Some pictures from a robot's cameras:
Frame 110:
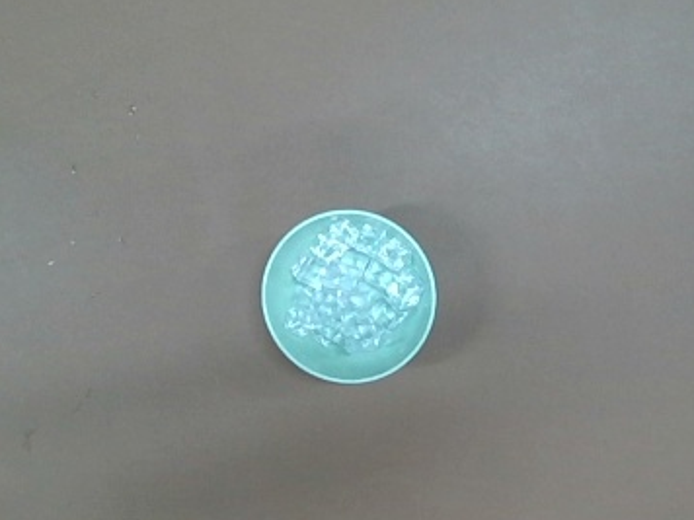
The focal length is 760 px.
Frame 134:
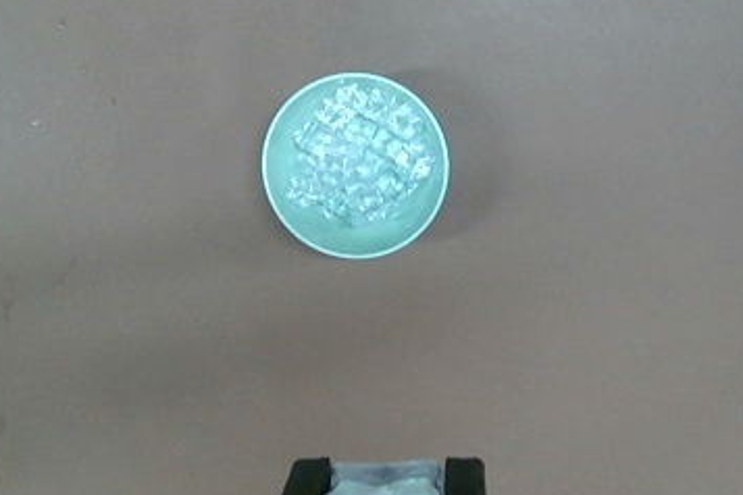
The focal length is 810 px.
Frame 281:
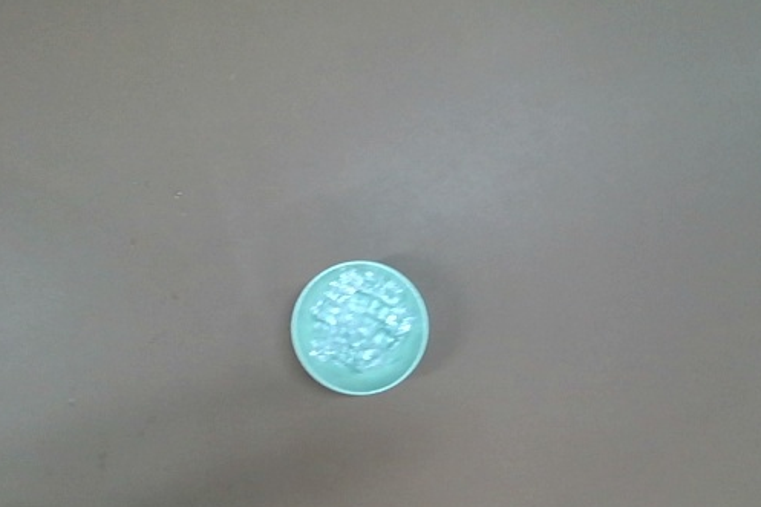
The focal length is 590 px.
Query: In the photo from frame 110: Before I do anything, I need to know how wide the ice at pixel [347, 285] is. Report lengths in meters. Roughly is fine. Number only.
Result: 0.10
